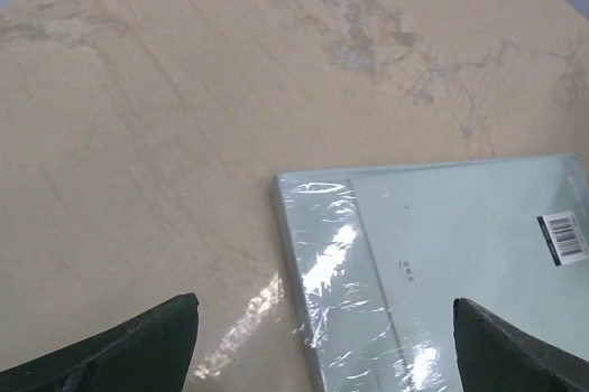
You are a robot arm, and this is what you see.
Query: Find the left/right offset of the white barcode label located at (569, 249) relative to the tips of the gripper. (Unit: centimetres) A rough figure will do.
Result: 15 centimetres right
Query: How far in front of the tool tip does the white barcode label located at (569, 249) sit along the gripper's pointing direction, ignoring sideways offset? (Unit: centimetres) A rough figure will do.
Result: 9 centimetres
